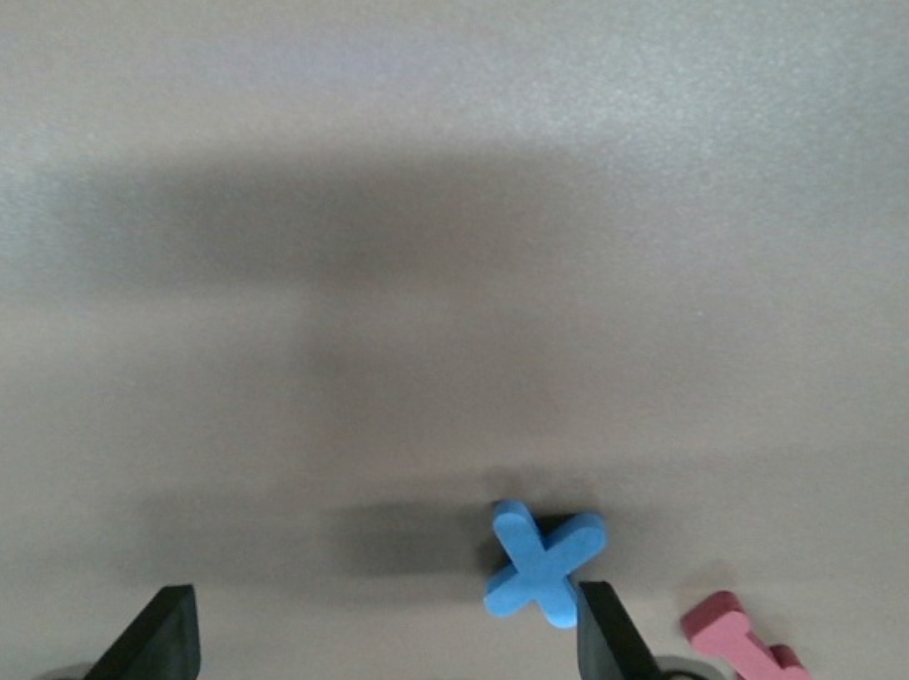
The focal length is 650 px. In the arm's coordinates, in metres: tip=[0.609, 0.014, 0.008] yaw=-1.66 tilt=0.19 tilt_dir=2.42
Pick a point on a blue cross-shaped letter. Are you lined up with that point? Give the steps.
Blue cross-shaped letter: pixel (536, 575)
Going straight down, the gripper lands at: (396, 560)
Gap right in the picture ≈ 0.037 m
Gap up in the picture ≈ 0.003 m
Picture right, in the arm's axes = (cos(yaw), sin(yaw)) = (cos(-1.66), sin(-1.66)) = (-0.089, -0.996)
Picture up, in the arm's axes = (-sin(yaw), cos(yaw)) = (0.996, -0.089)
Move = gap right * picture right + gap up * picture up = 0.037 * (-0.089, -0.996) + 0.003 * (0.996, -0.089) = (0.000, -0.037) m
New position = tip + move = (0.609, 0.014) + (0.000, -0.037) = (0.609, -0.023) m
Length of the move = sqrt(0.000^2 + (-0.037)^2) = 0.037 m
Lined up (within 0.02 m)? 0.037 >= 0.02, so no
